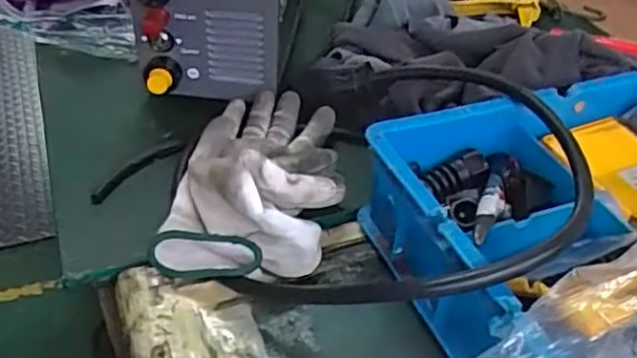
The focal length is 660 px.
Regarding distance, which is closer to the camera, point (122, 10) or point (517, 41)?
point (517, 41)

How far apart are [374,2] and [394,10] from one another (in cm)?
3.5

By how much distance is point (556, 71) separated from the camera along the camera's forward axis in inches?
21.40

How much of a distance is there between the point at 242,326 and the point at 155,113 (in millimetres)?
267

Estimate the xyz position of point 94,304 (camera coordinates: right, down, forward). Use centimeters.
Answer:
(-43.9, 24.4, 131.6)

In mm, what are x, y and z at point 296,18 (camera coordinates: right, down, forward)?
(-25, -185, 745)

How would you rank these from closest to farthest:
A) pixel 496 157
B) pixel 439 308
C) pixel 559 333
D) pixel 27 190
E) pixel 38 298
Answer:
1. pixel 559 333
2. pixel 439 308
3. pixel 496 157
4. pixel 38 298
5. pixel 27 190

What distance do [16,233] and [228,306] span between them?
3.960 feet

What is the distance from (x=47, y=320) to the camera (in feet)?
4.358

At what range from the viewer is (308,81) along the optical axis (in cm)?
58.6

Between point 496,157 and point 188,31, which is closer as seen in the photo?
point 496,157

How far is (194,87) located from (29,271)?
0.983 metres

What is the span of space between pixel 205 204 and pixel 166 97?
0.552ft

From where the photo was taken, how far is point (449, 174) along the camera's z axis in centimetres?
47.8

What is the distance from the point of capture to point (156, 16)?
1.791 feet

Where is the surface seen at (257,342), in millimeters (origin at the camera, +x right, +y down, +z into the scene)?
(-38, 102, 421)

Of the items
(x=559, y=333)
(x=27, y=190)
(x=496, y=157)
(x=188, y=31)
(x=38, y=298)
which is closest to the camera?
(x=559, y=333)

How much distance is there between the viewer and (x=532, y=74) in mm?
557

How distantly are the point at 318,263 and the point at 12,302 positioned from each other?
1.109 metres

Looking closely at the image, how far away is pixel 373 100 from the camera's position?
57.9cm

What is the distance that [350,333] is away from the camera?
0.435 m

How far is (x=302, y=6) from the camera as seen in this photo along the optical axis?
768 millimetres

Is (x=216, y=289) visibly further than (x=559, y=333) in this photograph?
Yes
